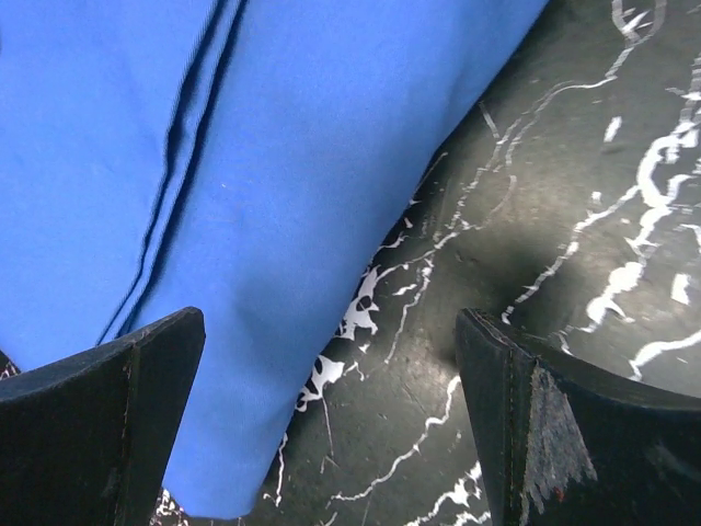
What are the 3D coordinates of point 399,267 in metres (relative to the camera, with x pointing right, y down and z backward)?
(0.023, 0.000, -0.211)

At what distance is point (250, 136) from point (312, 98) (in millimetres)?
27

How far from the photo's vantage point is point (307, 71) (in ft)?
0.45

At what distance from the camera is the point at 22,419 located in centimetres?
6.4

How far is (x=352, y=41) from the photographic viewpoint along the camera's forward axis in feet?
0.43

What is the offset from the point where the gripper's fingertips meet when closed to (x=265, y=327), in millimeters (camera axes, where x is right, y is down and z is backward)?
(-25, 6, -17)

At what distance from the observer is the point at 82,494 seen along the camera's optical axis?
79mm

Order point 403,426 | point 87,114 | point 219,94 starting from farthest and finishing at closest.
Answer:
point 403,426, point 87,114, point 219,94

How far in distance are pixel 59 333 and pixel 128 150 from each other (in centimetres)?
8.8

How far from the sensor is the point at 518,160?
189mm

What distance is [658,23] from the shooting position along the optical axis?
16.8cm

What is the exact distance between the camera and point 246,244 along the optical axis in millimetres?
158

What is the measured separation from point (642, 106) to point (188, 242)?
0.19 meters

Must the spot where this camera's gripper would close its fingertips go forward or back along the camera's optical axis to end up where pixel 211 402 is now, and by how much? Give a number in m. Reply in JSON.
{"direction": "forward", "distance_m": 0.028}

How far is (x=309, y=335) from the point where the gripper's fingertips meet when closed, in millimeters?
26

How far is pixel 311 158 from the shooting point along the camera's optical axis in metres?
0.15

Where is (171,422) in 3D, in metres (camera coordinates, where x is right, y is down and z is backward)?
(-0.051, 0.044, -0.121)

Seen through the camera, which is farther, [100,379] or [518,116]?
[518,116]

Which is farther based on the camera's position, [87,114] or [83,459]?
[87,114]

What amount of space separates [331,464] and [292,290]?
0.12 meters

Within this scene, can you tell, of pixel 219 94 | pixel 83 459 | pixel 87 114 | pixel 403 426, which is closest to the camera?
pixel 83 459

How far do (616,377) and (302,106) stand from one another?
0.12 m

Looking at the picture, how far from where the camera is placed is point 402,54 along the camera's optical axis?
0.427 feet

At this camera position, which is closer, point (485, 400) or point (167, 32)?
point (485, 400)

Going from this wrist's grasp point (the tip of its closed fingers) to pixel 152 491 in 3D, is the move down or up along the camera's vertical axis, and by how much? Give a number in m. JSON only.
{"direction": "down", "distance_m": 0.040}

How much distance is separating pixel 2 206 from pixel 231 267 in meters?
0.13

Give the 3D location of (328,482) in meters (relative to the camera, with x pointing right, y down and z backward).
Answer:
(-0.013, 0.116, -0.231)
